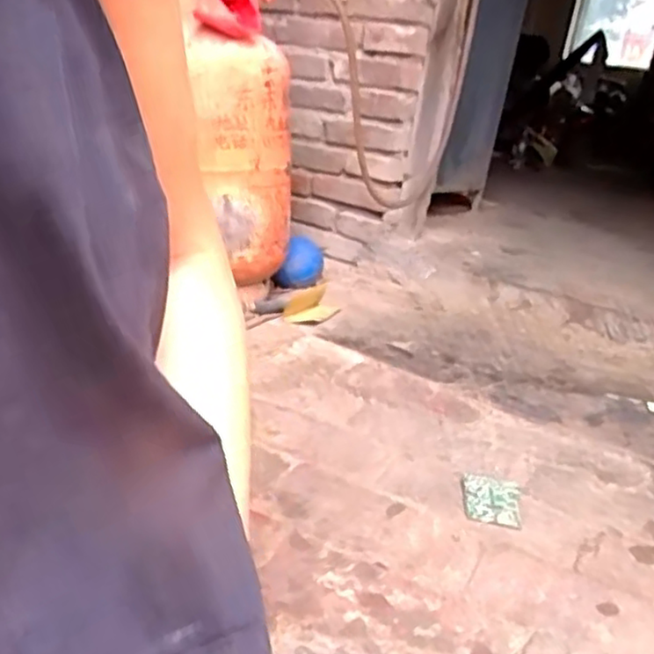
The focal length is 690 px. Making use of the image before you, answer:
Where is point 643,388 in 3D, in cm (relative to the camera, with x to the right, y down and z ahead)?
(55.5, 10.7, 120.4)

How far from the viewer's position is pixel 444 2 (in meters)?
1.52

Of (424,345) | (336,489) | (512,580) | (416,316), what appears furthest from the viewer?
(416,316)

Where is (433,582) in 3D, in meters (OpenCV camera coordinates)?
(0.106, 0.253, 0.681)

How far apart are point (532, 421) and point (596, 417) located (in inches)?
4.36

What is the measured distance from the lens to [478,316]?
149.4 cm

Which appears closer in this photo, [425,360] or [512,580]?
[512,580]

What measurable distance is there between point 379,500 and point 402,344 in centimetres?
51.8

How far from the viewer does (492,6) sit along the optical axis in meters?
2.06

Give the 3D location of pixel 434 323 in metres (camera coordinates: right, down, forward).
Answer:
(0.224, -0.008, 1.432)

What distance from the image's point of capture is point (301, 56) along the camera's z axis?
1676 millimetres

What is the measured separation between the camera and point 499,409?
1101 millimetres

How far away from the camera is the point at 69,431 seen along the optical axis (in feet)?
0.70

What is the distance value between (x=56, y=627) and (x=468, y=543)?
2.020ft

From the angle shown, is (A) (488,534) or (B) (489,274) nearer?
(A) (488,534)

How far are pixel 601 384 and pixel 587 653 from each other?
69.3 centimetres

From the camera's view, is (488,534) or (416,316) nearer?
(488,534)

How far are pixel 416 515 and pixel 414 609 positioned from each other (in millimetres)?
157

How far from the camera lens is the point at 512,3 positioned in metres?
2.03

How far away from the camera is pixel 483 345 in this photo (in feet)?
4.24

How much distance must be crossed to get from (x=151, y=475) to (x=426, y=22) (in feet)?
4.96

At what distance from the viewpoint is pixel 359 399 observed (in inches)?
42.11

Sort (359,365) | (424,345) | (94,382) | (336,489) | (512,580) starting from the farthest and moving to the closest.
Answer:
1. (424,345)
2. (359,365)
3. (336,489)
4. (512,580)
5. (94,382)
